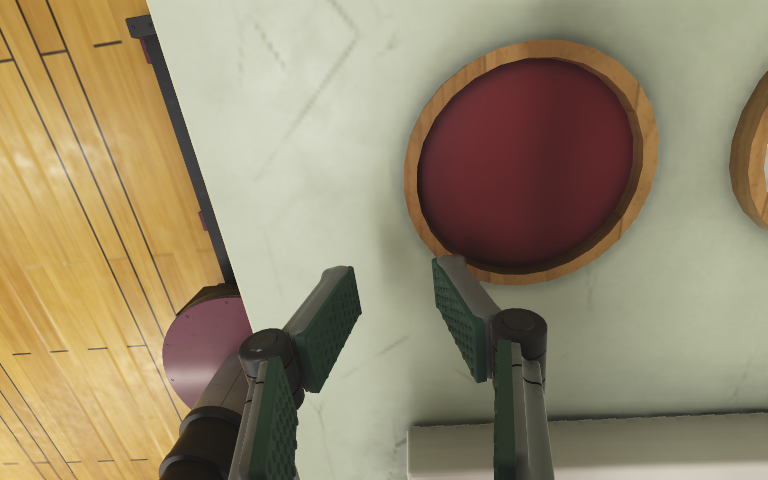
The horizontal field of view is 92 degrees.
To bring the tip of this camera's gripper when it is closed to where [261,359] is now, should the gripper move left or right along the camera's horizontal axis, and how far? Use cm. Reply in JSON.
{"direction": "left", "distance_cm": 4.1}

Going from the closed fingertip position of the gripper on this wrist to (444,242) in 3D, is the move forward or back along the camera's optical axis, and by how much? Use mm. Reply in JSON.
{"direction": "forward", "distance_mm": 63}

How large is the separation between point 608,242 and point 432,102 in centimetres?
12.3

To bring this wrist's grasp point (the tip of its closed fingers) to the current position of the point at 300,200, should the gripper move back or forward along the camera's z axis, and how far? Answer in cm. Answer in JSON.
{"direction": "forward", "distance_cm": 6.1}

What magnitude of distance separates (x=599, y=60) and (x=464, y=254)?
0.381 ft

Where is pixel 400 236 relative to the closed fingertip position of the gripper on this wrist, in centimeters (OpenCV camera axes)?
(0.5, -2.6, 6.6)

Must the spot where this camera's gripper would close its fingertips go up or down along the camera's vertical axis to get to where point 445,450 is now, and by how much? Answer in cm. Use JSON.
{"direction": "down", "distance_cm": 12.3}

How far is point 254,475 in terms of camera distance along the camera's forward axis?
0.254 ft

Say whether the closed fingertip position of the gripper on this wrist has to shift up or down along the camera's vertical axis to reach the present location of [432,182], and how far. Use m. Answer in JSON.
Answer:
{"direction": "up", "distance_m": 0.056}

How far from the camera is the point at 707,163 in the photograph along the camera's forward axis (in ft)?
0.64

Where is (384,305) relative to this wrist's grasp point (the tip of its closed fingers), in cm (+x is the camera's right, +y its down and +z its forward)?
(-0.4, 1.9, 8.6)

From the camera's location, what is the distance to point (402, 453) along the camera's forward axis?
29.6 centimetres

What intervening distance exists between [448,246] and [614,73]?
11.6 centimetres

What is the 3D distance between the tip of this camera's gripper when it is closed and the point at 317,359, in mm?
44

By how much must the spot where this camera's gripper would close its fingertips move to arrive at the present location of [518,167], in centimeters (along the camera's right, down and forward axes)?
(6.8, -6.3, 4.3)

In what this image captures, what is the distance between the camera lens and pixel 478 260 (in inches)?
8.76

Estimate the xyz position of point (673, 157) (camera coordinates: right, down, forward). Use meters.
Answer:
(0.153, -0.044, 0.195)

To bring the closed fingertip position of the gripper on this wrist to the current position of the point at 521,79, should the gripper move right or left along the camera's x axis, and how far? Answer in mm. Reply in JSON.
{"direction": "right", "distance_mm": 63}

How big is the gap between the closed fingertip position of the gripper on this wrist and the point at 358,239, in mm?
76

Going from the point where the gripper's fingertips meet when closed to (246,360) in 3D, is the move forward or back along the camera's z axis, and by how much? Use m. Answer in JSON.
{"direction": "back", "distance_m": 0.045}
